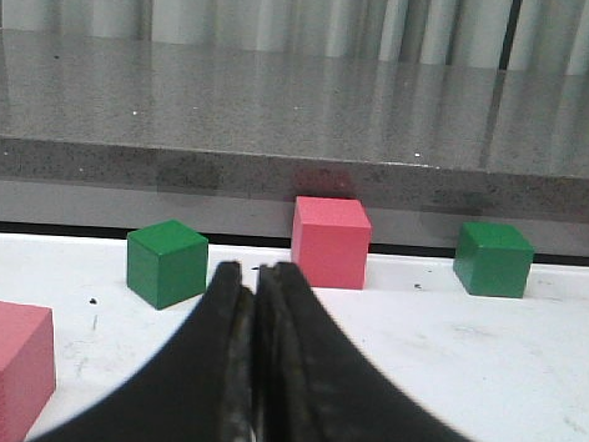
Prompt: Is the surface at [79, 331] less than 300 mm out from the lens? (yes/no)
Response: no

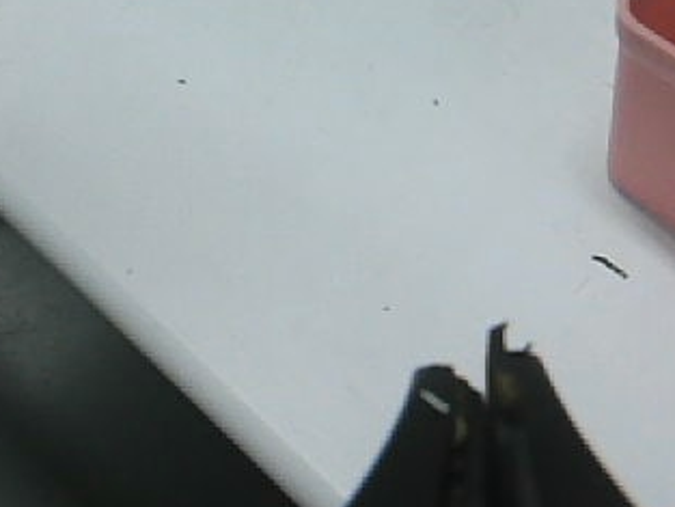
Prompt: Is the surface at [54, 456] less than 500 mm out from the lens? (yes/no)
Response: no

